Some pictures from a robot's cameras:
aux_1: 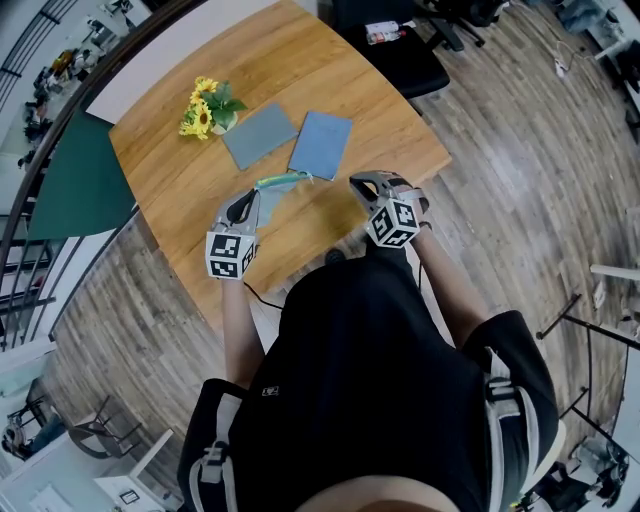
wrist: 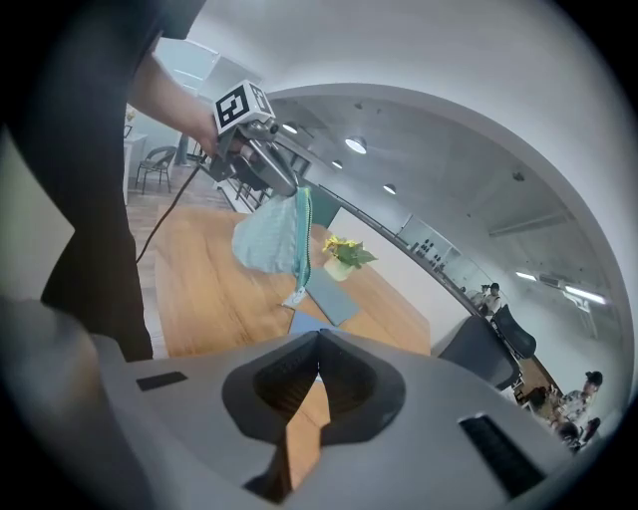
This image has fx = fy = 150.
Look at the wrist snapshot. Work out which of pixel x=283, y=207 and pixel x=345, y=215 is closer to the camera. Pixel x=283, y=207
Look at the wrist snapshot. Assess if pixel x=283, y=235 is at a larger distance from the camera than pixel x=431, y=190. No
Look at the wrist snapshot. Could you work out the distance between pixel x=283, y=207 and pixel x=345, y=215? About 88.8 cm
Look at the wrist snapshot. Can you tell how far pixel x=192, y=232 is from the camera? About 37.6 cm
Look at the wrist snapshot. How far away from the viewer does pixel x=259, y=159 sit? About 19.3 cm
